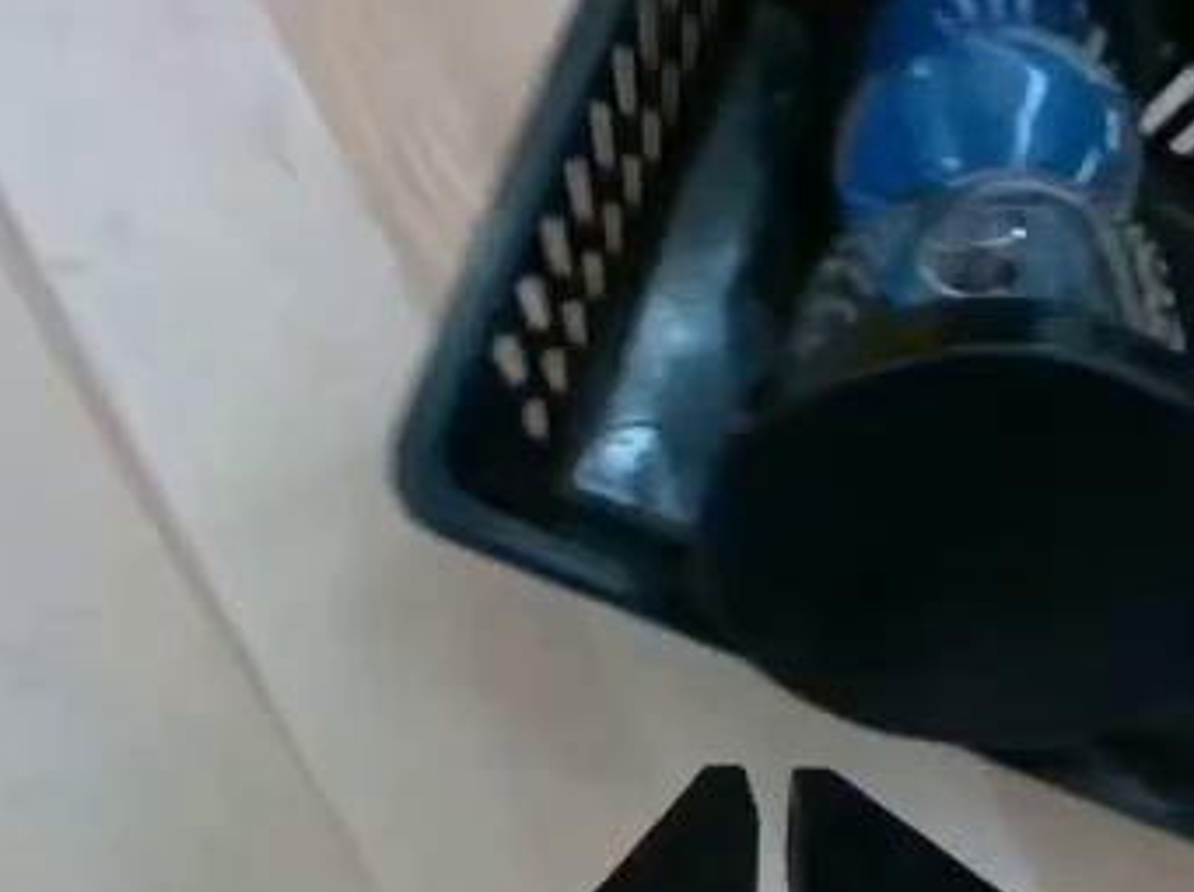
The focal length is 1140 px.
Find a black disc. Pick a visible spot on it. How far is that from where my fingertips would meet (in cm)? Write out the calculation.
Where the fingertips would meet: at (773, 813), depth ≈ 10.9 cm
Black disc: at (992, 526), depth ≈ 8.7 cm
Forward = object depth − fingertip depth = 8.7 − 10.9 = -2.2 cm
Right of the fingertips ≈ 1.5 cm
Down from the fingertips ≈ -2.6 cm
Distance = √(forward² + right² + down²) = √((-2.2)² + 1.5² + (-2.6)²) = 3.7 cm
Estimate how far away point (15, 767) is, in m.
0.154
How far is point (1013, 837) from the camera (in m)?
0.176
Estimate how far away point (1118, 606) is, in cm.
8.9
